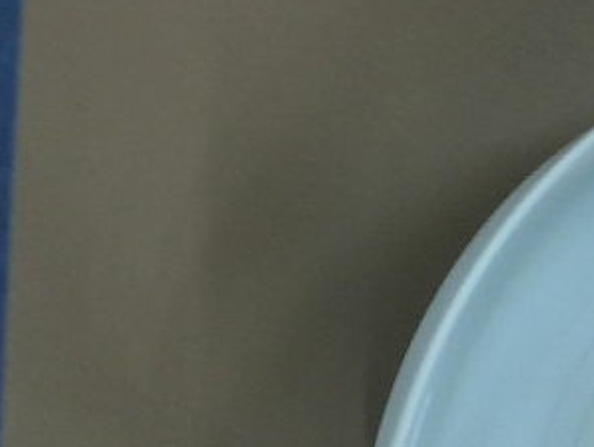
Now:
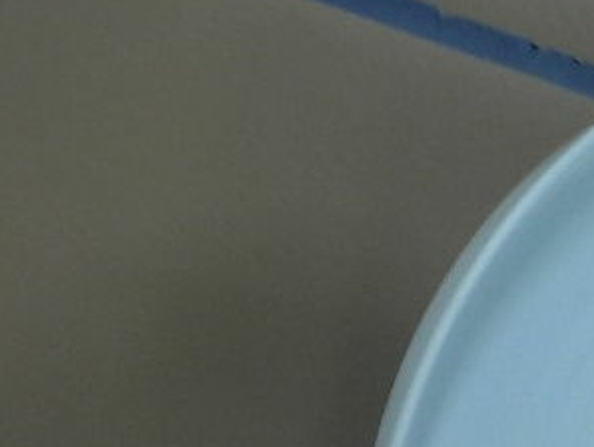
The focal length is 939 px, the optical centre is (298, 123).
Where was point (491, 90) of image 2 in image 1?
out of view
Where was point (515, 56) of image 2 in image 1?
out of view
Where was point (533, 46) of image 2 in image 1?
out of view
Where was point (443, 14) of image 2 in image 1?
out of view
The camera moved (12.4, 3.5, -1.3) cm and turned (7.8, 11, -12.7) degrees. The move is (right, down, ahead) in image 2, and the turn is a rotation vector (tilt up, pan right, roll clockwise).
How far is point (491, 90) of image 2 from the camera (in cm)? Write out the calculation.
In image 1: out of view, so can't triangulate
Depth by eye ≈ 26.6 cm
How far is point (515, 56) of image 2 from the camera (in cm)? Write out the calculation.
In image 1: out of view, so can't triangulate
Depth by eye ≈ 26.9 cm
